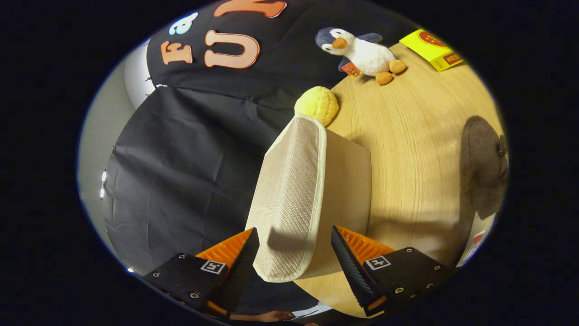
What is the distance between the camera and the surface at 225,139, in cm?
approximately 81.6 centimeters
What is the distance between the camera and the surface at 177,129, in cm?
approximately 70.9 centimeters
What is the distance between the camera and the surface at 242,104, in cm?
approximately 87.8 centimeters
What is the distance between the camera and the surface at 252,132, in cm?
approximately 89.9 centimeters
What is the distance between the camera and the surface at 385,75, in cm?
approximately 21.4 centimeters
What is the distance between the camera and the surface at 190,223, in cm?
approximately 61.6 centimeters
